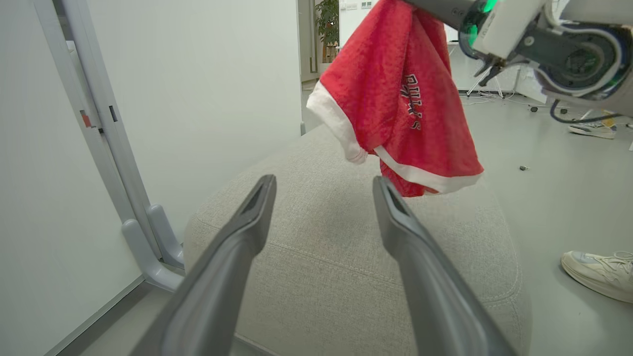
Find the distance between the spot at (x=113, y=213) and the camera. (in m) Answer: 0.531 m
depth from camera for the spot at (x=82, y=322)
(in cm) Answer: 48.6 cm
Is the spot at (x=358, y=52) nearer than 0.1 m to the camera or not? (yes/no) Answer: No
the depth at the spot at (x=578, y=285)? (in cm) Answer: 63.0 cm
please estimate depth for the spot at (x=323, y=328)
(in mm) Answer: 317 mm
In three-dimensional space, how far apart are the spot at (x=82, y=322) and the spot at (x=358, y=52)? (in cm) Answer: 74.5 cm
